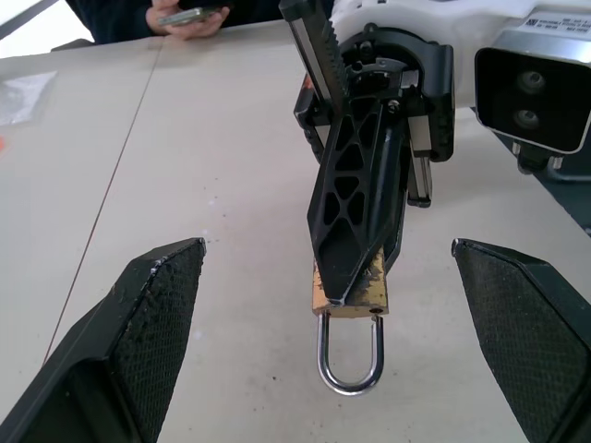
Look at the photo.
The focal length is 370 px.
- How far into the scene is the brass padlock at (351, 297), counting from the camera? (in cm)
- 10.8 centimeters
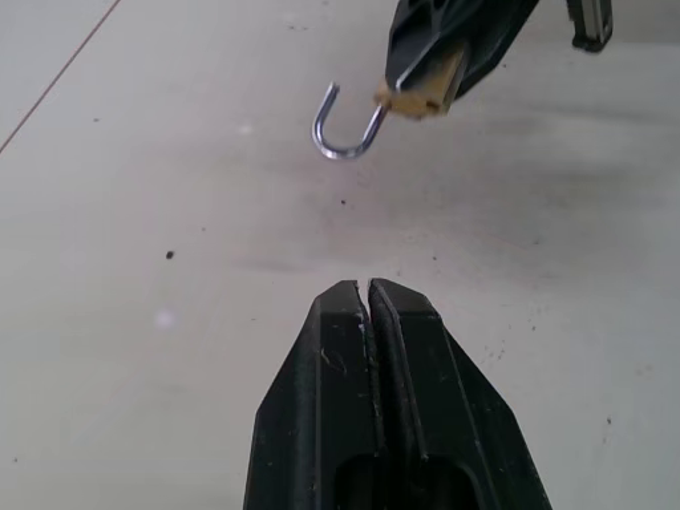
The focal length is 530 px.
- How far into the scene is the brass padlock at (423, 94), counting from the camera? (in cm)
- 15.0 centimeters
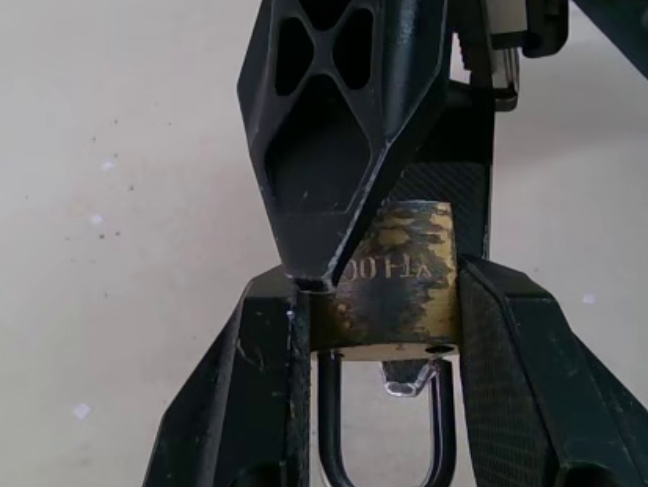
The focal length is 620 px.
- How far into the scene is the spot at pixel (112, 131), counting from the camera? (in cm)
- 31.4 centimeters
